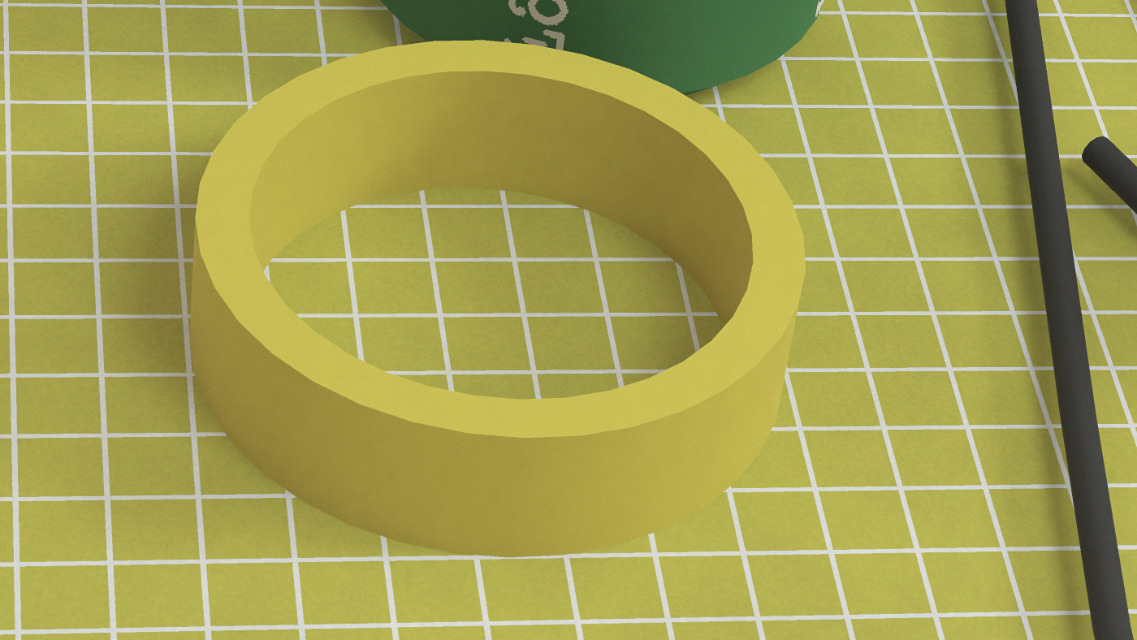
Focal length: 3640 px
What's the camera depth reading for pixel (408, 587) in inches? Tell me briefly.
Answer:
Depth: 20.6 inches.
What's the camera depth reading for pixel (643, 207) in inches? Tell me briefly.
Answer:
Depth: 22.9 inches.
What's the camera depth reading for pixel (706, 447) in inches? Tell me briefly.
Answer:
Depth: 20.9 inches.
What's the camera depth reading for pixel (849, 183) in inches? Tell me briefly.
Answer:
Depth: 23.7 inches.
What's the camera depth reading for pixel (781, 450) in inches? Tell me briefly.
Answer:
Depth: 21.7 inches.
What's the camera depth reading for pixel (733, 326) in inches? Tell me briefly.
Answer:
Depth: 21.1 inches.
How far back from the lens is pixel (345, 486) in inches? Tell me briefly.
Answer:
Looks like 20.7 inches.
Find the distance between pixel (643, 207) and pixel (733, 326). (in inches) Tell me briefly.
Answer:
Roughly 2.1 inches in a straight line.
